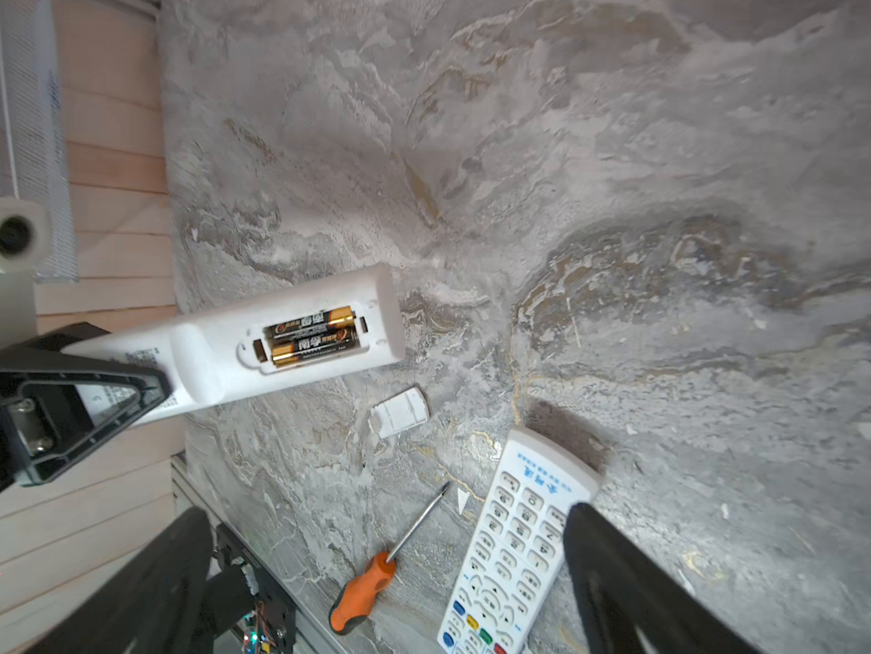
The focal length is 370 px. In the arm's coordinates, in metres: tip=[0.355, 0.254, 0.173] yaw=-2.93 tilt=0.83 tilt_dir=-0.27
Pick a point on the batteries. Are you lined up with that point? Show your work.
Batteries: at (311, 344)
Spot straight below the gripper: (576, 385)
Offset right in the picture ≈ -0.093 m
Offset up in the picture ≈ 0.025 m
Picture right, in the arm's axes = (cos(yaw), sin(yaw)) = (cos(-2.93), sin(-2.93)) = (-0.978, -0.210)
Picture up, in the arm's axes = (-sin(yaw), cos(yaw)) = (0.210, -0.978)
Move = offset right * picture right + offset up * picture up = -0.093 * (-0.978, -0.210) + 0.025 * (0.210, -0.978) = (0.096, -0.005) m
Goal = tip + move = (0.355, 0.254) + (0.096, -0.005) = (0.451, 0.249) m
Distance to move = sqrt(0.096^2 + (-0.005)^2) = 0.096 m
Lined up (within 0.02 m)? 0.096 >= 0.02, so no
